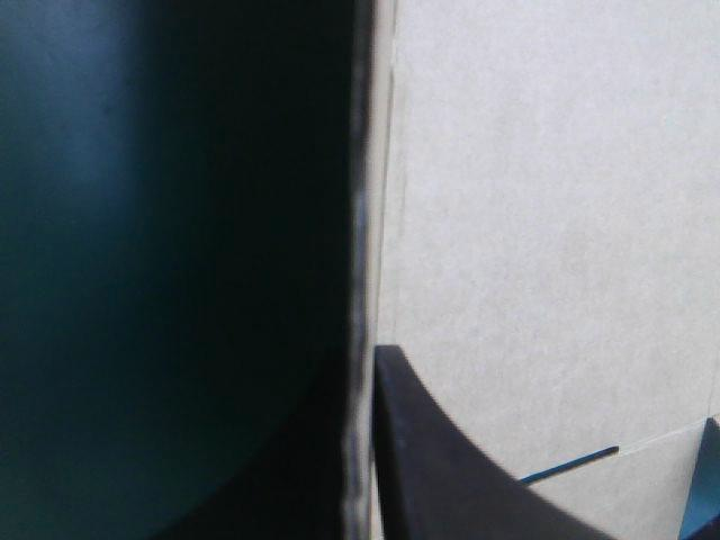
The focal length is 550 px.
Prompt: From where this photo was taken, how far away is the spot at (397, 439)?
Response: 8.1cm

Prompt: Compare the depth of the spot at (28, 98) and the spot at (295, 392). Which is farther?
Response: the spot at (295, 392)

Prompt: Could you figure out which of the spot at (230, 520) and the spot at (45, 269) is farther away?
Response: the spot at (45, 269)

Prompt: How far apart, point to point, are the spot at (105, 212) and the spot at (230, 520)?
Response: 7.8cm

